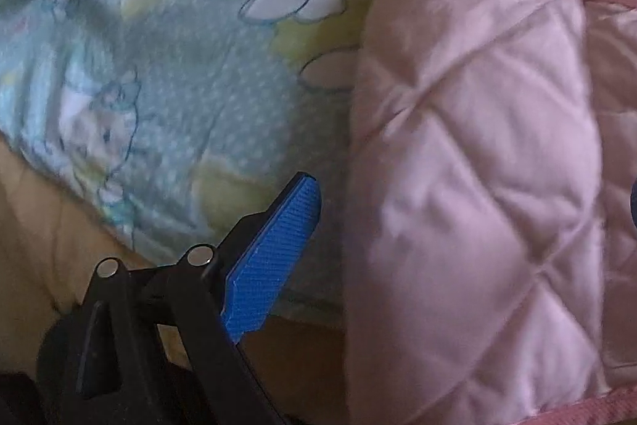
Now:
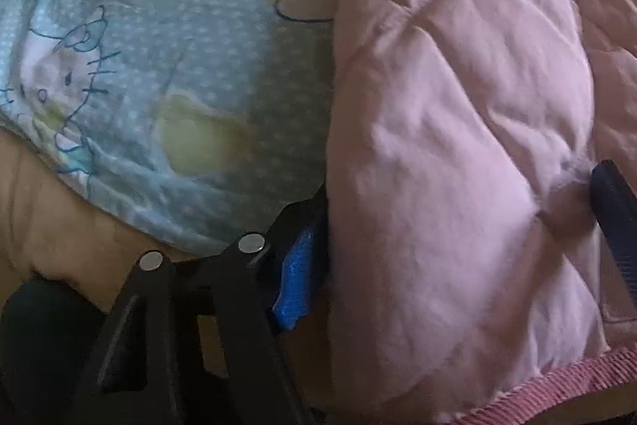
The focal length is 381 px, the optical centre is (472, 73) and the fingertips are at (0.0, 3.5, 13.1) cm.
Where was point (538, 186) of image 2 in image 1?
[539, 250]
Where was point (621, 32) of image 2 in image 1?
[628, 93]
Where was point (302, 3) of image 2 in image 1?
[323, 72]
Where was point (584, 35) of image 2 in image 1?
[593, 97]
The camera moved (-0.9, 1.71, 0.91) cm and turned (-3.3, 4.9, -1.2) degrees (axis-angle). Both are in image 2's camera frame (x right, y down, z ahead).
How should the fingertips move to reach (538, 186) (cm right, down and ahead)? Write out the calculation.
Match in image 1: (539, 250)
Lens distortion: too large to triangulate
Depth ≈ 10.0 cm
Right of the camera ≈ 1.8 cm
Down from the camera ≈ 3.1 cm
From the fingertips = (right, down, depth) − fingertips = (1.8, 3.1, 10.0) − (0.0, 3.5, 13.1) = (1.8, -0.4, -3.1) cm
Would the fingertips close on that exact spot? maybe
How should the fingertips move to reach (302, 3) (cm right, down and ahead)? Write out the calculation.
Match in image 1: (323, 72)
Lens distortion: too large to triangulate
Depth ≈ 13.6 cm
Right of the camera ≈ -6.6 cm
Down from the camera ≈ -2.7 cm
From the fingertips = (right, down, depth) − fingertips = (-6.6, -2.7, 13.6) − (0.0, 3.5, 13.1) = (-6.6, -6.2, 0.5) cm
Would the fingertips close on that exact spot? no
